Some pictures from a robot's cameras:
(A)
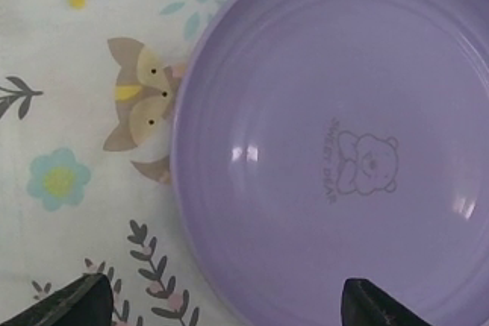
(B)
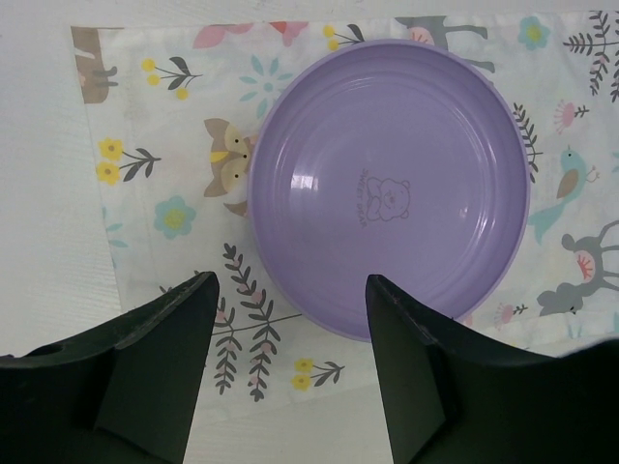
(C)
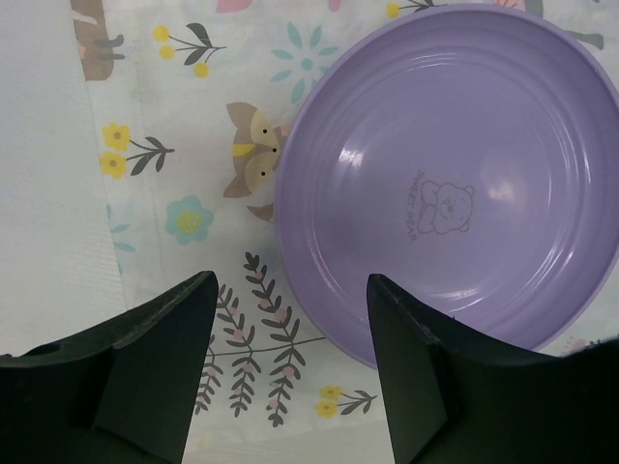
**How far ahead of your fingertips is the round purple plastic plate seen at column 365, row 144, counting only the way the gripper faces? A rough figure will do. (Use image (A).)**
Only counting the approach direction, the round purple plastic plate seen at column 365, row 144 is forward of the fingertip plane by 13 cm.

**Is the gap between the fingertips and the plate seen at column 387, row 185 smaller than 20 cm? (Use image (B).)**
Yes

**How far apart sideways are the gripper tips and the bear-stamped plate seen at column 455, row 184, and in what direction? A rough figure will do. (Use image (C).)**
The off-center distance of the bear-stamped plate seen at column 455, row 184 from the gripper centerline is 9 cm to the right.

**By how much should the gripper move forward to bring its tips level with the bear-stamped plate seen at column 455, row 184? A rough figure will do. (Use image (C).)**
Moving straight along its axis, the tool tip reaches the level of the bear-stamped plate seen at column 455, row 184 after 8 cm.

